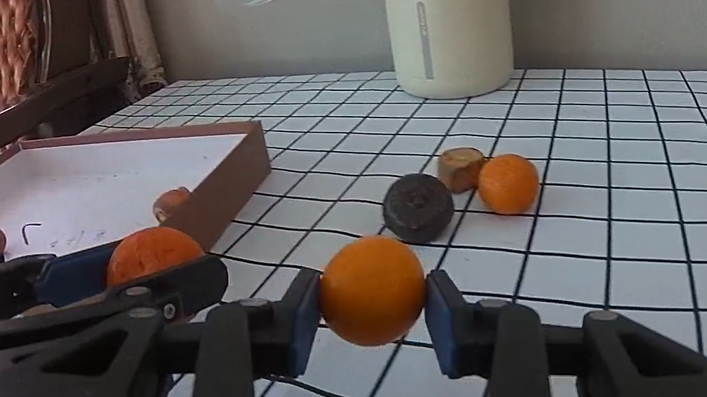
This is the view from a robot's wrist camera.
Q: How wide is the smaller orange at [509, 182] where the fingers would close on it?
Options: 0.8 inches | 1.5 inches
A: 1.5 inches
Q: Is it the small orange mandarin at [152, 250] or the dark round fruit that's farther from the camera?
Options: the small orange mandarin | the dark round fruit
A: the dark round fruit
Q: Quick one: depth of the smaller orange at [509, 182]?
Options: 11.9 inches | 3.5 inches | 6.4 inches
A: 11.9 inches
